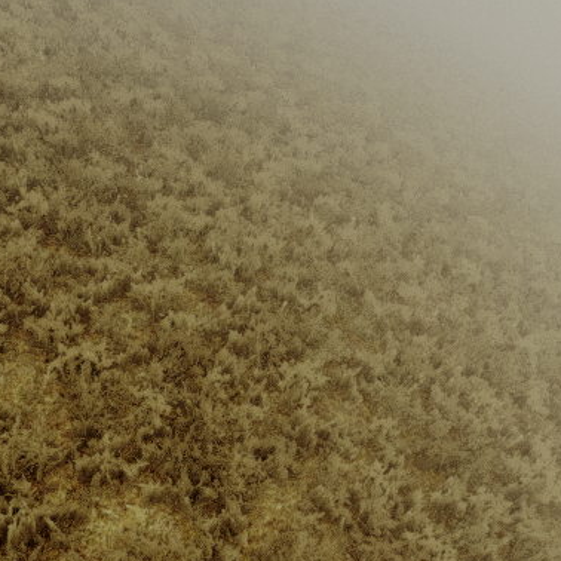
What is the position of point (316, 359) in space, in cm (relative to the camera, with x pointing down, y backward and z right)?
(104, -612, 50)

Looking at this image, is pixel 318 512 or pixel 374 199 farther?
pixel 374 199

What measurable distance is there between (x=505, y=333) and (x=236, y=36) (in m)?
13.2

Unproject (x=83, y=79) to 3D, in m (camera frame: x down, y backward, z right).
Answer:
(-3.64, -9.43, -3.50)

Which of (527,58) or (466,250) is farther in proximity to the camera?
(527,58)

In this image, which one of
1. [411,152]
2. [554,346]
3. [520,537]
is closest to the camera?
[520,537]

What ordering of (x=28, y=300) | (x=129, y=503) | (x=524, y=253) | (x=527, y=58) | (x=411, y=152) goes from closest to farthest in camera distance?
(x=129, y=503), (x=28, y=300), (x=524, y=253), (x=411, y=152), (x=527, y=58)

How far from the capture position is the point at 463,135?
1671 cm

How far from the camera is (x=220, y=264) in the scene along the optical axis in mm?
7031

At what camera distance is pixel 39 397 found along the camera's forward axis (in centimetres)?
490

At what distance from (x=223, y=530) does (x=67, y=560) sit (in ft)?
4.08

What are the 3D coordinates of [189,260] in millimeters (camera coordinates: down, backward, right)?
(-255, -6732, -1200)

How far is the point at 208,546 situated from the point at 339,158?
9.16 metres

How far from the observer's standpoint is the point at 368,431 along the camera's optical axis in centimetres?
581

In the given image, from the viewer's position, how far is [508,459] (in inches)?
221

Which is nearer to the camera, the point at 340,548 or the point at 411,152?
the point at 340,548

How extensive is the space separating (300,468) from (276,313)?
235 centimetres

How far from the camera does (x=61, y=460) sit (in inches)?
175

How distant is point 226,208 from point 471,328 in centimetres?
455

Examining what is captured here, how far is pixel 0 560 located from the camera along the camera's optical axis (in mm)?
3750

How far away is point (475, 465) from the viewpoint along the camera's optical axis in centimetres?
528

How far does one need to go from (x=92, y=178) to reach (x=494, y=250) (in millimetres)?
7688

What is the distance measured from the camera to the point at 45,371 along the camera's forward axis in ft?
17.1
